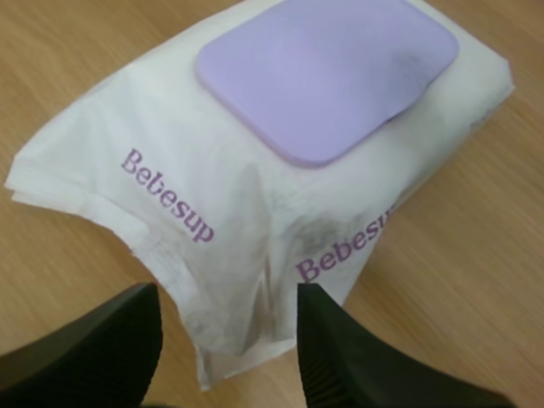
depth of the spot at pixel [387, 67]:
15 cm
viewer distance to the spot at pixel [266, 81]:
14 cm
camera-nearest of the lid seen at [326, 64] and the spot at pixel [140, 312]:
The spot at pixel [140, 312]
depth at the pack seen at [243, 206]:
13 cm
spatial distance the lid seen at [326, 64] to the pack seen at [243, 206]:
7 cm
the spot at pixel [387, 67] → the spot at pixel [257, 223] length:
8 cm
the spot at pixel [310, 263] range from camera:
14 cm
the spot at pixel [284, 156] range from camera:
13 cm
